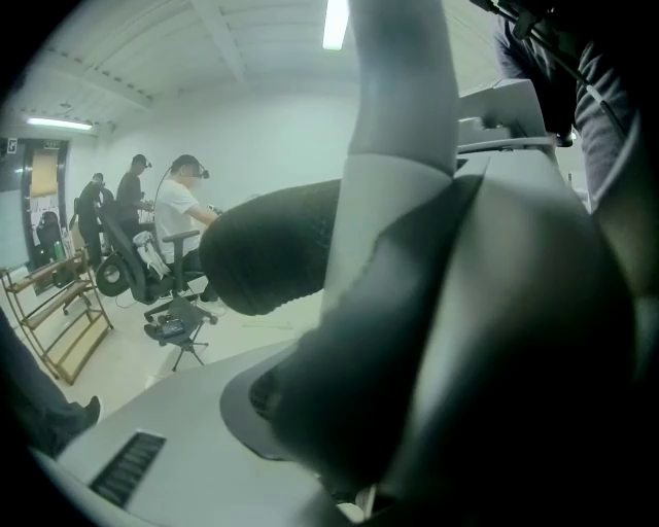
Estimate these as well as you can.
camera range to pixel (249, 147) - 1.62 meters.
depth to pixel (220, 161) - 1.61 meters.
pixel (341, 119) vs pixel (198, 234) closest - Pixel (198, 234).
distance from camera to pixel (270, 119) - 1.54 meters.
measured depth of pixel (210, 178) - 1.66 meters.
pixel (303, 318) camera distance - 1.25 meters.
